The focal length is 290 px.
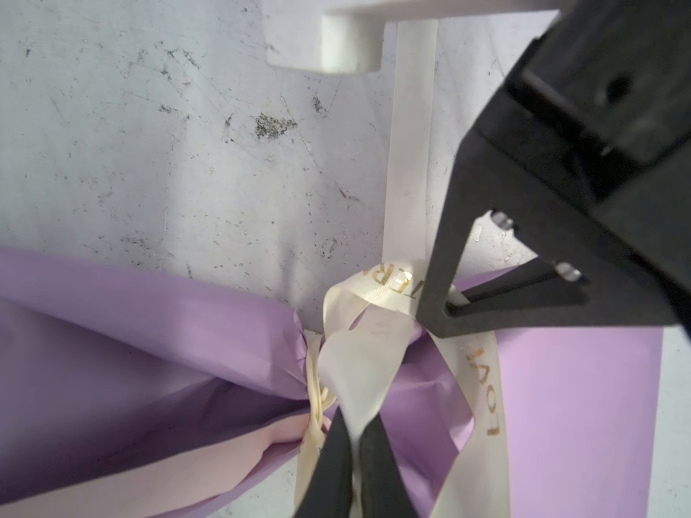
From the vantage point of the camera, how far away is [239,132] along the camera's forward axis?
0.645 feet

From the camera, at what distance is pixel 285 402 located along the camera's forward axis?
139 mm

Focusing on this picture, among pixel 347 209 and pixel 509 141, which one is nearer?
pixel 509 141

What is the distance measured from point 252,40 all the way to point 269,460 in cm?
22.8

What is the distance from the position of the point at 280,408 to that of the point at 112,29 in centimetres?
24.9

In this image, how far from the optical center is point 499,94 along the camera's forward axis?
0.207ft

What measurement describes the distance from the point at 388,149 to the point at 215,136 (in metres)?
0.114

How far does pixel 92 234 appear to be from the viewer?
205 millimetres

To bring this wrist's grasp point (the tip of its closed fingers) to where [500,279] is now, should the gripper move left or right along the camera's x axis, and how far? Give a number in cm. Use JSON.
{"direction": "right", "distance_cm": 5.7}

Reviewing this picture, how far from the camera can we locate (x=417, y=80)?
188 millimetres

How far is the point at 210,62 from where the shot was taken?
19.6 cm

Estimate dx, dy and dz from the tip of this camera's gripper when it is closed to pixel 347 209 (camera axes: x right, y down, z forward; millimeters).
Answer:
(-2, -80, 99)

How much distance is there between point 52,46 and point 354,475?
297 millimetres

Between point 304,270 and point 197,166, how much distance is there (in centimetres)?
9.6

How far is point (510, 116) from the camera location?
0.062m

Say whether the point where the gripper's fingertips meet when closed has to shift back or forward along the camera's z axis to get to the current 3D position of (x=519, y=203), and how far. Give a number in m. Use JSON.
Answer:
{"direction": "back", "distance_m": 0.025}

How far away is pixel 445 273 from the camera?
10.2 cm

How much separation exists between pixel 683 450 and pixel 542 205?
0.829 ft

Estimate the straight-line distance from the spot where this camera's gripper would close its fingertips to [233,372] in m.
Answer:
0.062

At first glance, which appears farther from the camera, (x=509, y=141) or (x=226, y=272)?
(x=226, y=272)

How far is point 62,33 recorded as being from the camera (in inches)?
7.94

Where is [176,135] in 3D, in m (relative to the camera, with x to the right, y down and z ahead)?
(-0.111, -0.077, 0.199)

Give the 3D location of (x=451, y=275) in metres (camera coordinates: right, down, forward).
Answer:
(0.037, 0.005, 0.101)

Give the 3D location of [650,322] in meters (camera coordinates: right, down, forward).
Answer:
(0.075, 0.015, 0.069)

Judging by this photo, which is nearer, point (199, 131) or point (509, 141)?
point (509, 141)
